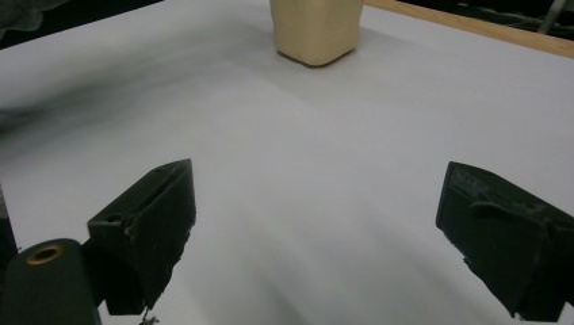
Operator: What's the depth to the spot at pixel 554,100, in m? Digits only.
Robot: 0.264
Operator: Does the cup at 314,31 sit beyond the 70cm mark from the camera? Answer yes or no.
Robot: no
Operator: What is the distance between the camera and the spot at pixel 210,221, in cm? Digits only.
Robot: 20.5
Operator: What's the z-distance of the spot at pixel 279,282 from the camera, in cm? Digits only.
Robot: 17.3
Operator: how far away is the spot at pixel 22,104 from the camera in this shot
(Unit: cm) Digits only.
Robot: 33.2
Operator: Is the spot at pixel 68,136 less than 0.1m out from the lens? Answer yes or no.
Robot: no
